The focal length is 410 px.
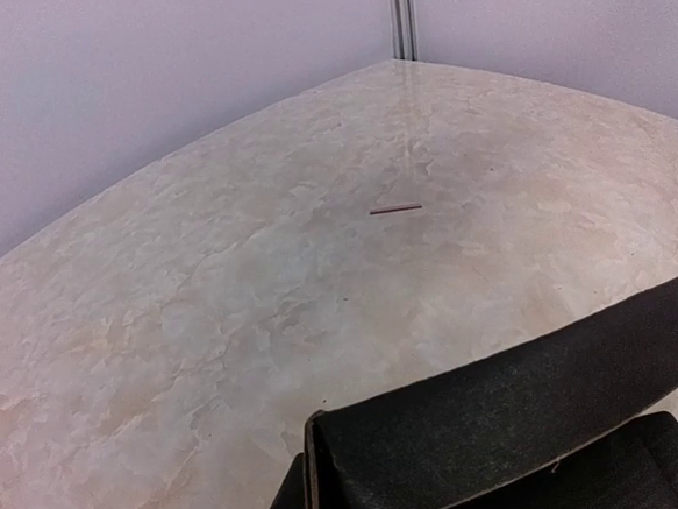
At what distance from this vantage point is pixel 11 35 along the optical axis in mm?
255

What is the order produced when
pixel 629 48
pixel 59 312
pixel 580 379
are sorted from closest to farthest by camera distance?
1. pixel 580 379
2. pixel 59 312
3. pixel 629 48

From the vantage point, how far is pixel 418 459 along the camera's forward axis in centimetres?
6.6

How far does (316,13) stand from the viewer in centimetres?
51.7

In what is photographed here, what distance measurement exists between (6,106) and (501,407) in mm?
435

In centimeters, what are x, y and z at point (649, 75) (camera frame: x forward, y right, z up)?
(40.1, 41.3, 24.0)

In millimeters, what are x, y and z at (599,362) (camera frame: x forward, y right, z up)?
(76, 58, -24)

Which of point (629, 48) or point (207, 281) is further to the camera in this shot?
point (629, 48)

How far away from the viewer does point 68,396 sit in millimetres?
178

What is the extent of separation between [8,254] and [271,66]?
38.8 cm

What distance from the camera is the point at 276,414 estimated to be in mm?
165

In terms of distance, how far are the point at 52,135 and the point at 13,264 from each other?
0.436ft

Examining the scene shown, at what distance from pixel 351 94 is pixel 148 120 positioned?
9.67 inches

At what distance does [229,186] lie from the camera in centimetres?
33.2

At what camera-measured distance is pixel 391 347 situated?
0.185 metres

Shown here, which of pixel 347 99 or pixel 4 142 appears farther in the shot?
pixel 347 99

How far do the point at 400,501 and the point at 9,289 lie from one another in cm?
34.7

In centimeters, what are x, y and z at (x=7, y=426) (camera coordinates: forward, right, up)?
(16.2, -18.4, -9.5)

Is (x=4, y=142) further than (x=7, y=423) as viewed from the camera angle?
Yes

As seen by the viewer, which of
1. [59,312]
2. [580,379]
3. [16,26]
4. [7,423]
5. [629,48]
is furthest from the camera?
[629,48]

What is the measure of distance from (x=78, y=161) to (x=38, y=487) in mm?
329

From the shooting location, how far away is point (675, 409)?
5.11 inches

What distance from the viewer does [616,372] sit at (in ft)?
0.240
